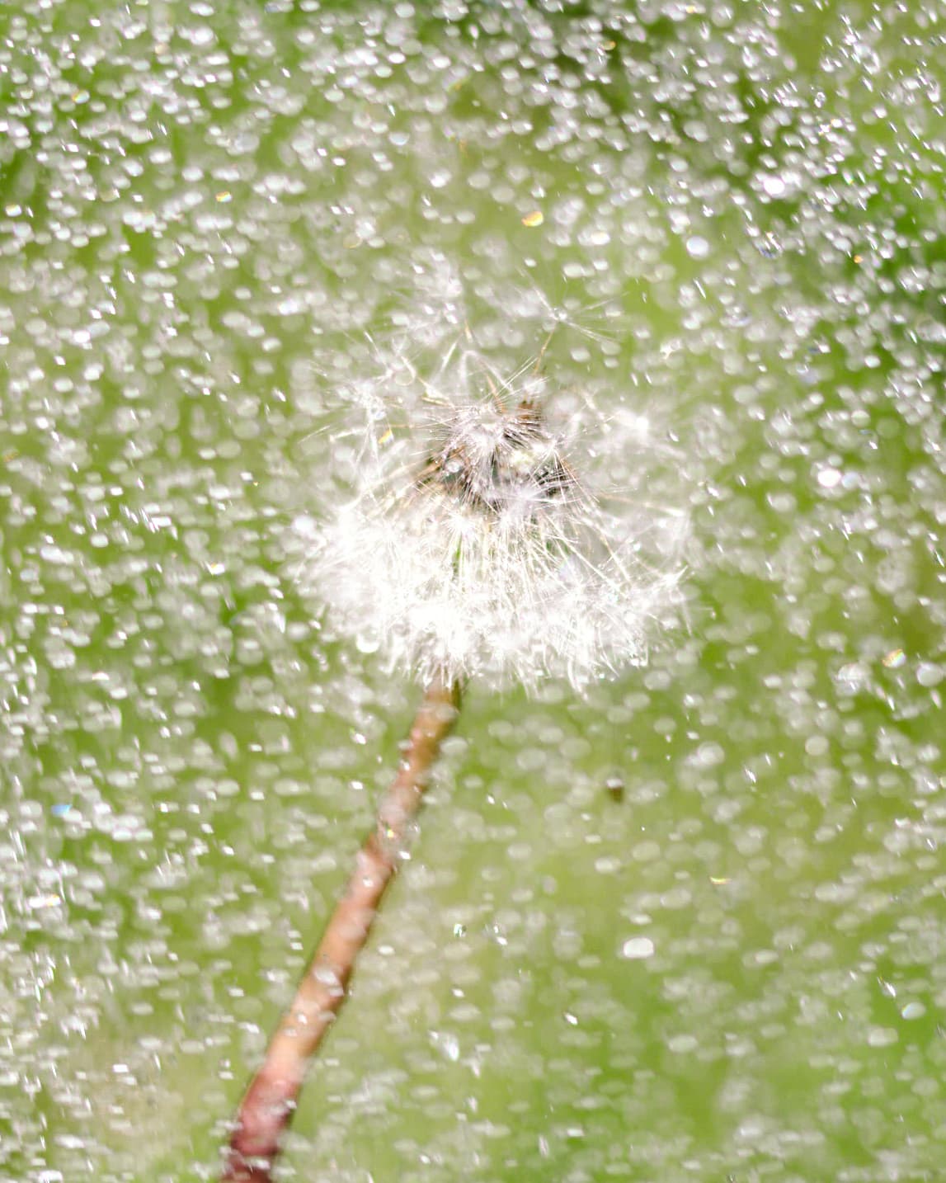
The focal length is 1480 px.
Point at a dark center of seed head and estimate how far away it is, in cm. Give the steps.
Pixel: (501, 466)
Edges: (423, 468), (566, 464)
Span in pixels = sqrt((566 - 423)^2 + (468 - 464)^2) = 143 px
Actual span: about 1.5 cm
Depth = focal length * actual span / span in pixels = 1480 * 1.5 / 143 = 15.5 cm
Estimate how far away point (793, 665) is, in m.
0.17
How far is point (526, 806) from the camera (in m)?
0.16
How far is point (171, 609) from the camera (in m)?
0.17
